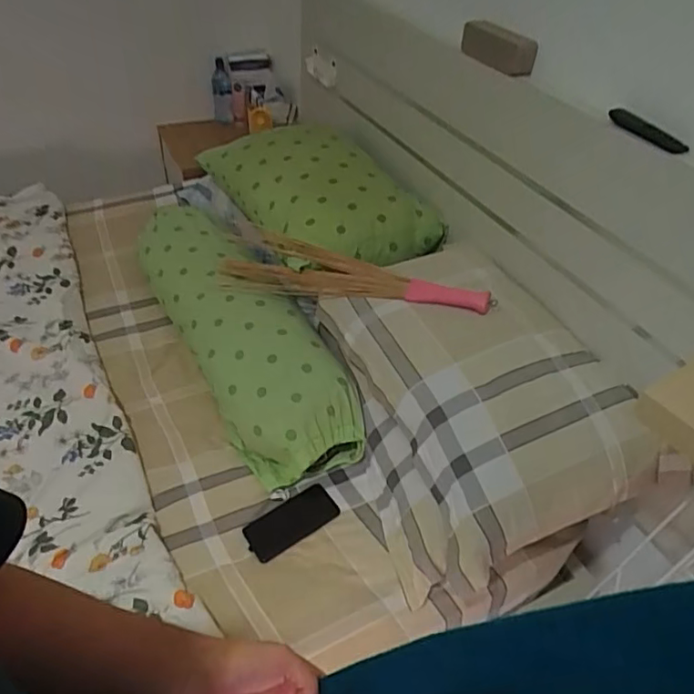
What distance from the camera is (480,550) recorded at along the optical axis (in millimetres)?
845

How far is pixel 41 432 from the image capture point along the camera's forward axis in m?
1.070

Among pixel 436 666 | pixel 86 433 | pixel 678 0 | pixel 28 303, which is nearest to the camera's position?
pixel 436 666

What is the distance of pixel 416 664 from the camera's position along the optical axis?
0.461 metres

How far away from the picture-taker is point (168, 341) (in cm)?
131.9

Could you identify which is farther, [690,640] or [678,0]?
[678,0]

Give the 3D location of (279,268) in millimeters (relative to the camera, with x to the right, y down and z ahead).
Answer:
(-148, -172, 1213)

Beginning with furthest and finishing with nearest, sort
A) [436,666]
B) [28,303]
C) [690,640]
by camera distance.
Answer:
[28,303] → [436,666] → [690,640]

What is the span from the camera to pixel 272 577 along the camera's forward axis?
3.029 ft

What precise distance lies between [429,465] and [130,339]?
779 millimetres

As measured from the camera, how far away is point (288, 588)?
3.007ft

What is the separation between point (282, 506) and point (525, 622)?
680mm

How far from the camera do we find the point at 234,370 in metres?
1.115

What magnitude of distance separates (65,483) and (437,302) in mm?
758

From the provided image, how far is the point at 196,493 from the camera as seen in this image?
3.377ft

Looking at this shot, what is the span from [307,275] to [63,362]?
0.556m

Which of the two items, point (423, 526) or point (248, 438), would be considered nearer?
point (423, 526)

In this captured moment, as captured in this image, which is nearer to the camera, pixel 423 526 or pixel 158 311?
pixel 423 526

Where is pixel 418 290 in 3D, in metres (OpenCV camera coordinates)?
(0.139, -0.109, 1.083)

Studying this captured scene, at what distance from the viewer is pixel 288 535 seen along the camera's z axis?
972 millimetres

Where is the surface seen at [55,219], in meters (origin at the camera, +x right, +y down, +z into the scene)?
(-0.855, -0.375, 1.632)

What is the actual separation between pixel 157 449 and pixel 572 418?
768 millimetres

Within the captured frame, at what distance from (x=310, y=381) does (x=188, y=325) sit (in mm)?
355
